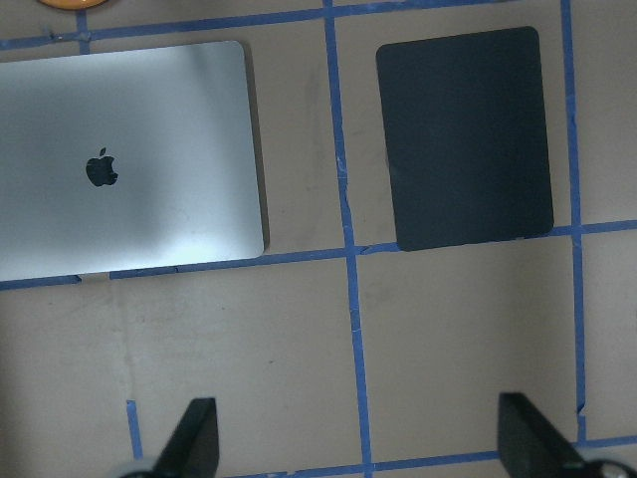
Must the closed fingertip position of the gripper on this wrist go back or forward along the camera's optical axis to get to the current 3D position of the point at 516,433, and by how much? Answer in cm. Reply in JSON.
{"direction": "back", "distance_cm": 2.8}

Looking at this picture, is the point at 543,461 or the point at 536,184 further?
the point at 536,184

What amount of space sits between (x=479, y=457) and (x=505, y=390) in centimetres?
8.1

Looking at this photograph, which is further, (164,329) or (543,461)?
(164,329)

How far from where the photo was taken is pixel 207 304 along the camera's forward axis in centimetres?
48.7

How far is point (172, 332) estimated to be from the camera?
490mm

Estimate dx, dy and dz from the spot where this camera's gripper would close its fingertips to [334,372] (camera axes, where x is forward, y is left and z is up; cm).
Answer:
(33.7, -0.4, -8.6)

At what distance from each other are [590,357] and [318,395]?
0.977 feet

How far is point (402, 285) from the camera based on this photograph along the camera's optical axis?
1.603ft

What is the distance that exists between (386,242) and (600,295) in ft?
0.78

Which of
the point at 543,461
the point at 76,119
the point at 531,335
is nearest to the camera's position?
the point at 543,461

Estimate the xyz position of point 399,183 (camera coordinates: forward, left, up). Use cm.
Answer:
(47.5, -8.1, 5.7)

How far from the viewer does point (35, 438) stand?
1.640 feet

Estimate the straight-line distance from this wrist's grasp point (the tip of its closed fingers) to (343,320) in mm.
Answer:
333

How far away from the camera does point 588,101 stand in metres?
0.47

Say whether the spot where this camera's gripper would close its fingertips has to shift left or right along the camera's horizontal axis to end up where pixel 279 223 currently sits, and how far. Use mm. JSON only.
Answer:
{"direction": "left", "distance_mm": 55}

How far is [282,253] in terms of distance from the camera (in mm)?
483

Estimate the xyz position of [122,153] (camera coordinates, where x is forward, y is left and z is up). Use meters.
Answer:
(0.461, 0.197, 0.085)

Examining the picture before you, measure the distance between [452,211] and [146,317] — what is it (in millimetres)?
338

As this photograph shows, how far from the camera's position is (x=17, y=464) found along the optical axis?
50.3cm

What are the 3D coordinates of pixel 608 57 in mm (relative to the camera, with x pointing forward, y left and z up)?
(467, -292, 185)

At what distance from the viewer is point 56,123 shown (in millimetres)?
457

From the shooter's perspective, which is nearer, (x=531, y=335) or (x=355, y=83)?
(x=355, y=83)

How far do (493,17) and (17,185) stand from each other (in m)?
0.51

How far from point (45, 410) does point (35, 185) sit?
24.1cm

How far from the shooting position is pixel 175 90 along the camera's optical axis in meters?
0.46

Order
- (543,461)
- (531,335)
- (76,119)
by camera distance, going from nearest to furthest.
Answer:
(543,461) → (76,119) → (531,335)
